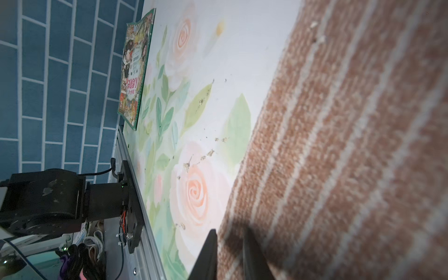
Euclidean distance to the book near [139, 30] from fingertips:
44 cm
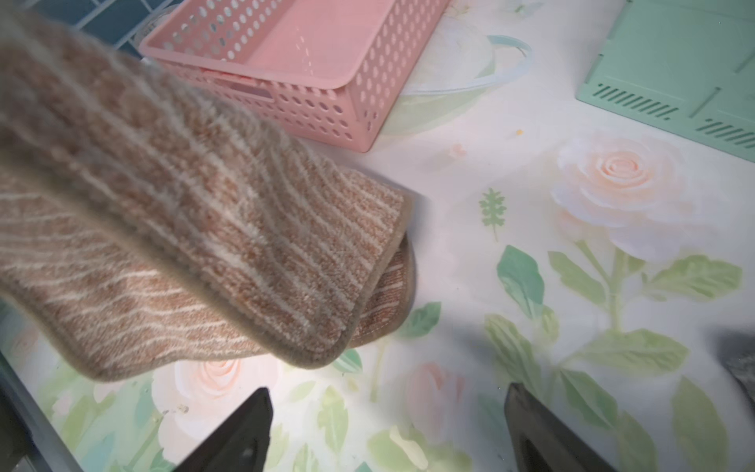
Euclidean distance to the dishcloth near [190, 240] from fingertips:
9 cm
